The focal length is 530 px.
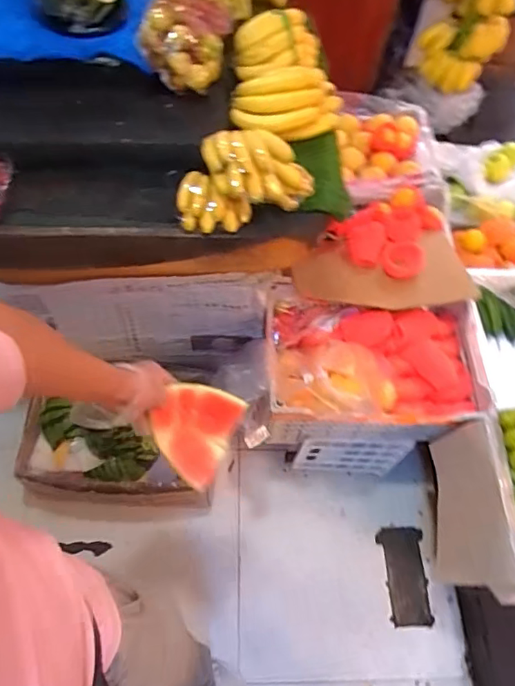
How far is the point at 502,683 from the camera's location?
130.4 cm

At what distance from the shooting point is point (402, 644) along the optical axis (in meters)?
1.366

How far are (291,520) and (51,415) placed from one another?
0.729 meters

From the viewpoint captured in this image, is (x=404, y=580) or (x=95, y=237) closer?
(x=95, y=237)

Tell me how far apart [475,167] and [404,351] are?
30.67 inches

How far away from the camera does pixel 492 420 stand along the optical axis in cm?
113.7

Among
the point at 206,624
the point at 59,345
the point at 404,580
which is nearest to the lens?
the point at 59,345

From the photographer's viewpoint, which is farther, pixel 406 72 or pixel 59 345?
pixel 406 72

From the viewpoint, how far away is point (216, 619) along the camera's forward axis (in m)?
1.328

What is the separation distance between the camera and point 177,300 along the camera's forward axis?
125.2 centimetres

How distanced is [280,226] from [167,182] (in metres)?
0.219

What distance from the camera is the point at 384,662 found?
1.341 m

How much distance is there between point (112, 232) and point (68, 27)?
1.167 ft

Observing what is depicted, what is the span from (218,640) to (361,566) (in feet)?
1.403

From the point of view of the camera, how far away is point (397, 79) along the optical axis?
7.729 ft

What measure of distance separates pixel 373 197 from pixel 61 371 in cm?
121.3

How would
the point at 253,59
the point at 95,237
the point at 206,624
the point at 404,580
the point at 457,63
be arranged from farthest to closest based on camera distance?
the point at 457,63 → the point at 404,580 → the point at 206,624 → the point at 253,59 → the point at 95,237

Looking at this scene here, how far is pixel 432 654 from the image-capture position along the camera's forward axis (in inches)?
53.48

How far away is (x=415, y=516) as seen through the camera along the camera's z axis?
152.2 centimetres

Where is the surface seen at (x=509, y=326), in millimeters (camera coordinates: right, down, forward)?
(685, -46, 1448)

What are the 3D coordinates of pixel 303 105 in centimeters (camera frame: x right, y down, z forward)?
(8.5, -44.1, 99.0)

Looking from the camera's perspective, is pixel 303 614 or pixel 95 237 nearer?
pixel 95 237

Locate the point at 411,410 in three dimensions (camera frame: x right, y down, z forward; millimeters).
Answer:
(357, 157, 1230)
